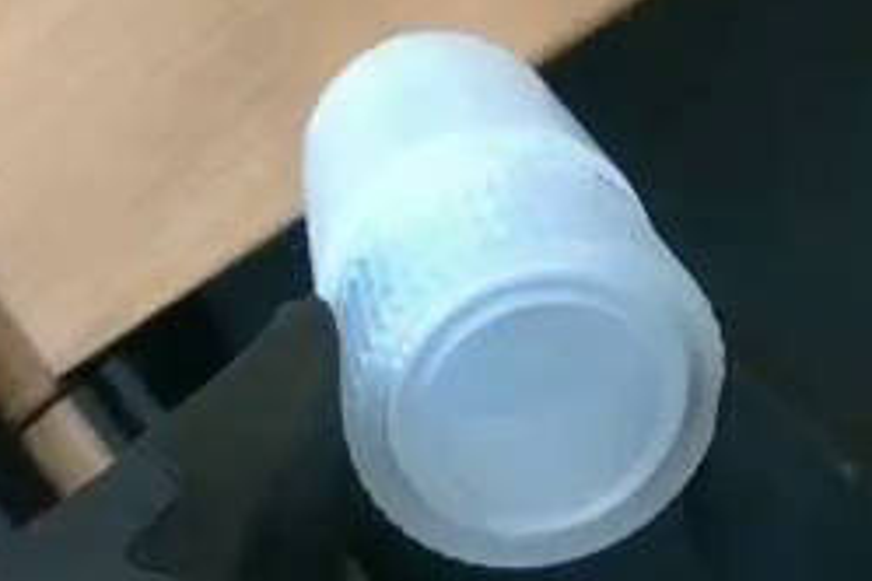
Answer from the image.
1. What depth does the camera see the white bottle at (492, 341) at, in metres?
It's about 0.086 metres away.
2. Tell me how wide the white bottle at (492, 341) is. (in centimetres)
My estimate is 2.8 centimetres.
